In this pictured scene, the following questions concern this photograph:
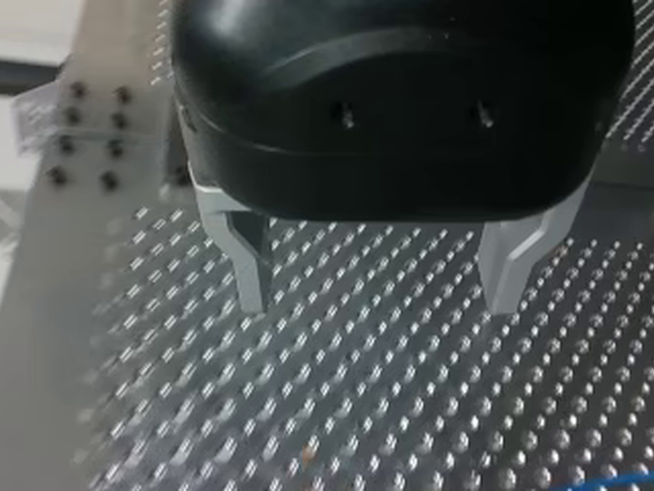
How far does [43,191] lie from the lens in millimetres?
377

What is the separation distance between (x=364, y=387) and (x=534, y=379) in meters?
0.105

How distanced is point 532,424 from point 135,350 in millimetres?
215

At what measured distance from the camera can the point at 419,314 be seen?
0.374 metres

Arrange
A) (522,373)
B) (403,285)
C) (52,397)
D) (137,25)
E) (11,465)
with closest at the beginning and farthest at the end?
(11,465) < (52,397) < (522,373) < (403,285) < (137,25)

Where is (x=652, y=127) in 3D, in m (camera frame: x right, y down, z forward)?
(0.312, -0.112, 0.597)

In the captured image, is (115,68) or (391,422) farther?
(115,68)

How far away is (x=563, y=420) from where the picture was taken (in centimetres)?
34.2

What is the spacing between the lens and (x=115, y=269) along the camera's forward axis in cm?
34.8

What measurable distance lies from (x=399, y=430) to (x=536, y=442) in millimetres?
76

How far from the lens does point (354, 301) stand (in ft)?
1.212

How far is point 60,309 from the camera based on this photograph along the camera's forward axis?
323 mm

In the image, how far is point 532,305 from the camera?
0.398 meters

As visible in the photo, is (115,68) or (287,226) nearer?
(287,226)

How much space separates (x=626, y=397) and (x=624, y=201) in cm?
19.9

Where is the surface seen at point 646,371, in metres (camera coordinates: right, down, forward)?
(0.198, 0.078, 0.382)

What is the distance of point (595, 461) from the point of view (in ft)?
1.076

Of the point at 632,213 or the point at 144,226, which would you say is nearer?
the point at 144,226

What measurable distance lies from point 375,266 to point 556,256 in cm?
14.0

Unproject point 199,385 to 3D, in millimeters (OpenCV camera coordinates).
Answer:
(-64, 70, 310)

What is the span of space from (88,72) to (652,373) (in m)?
0.437

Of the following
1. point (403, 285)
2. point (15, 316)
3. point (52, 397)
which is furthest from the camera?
point (403, 285)

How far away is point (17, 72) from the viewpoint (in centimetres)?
49.7
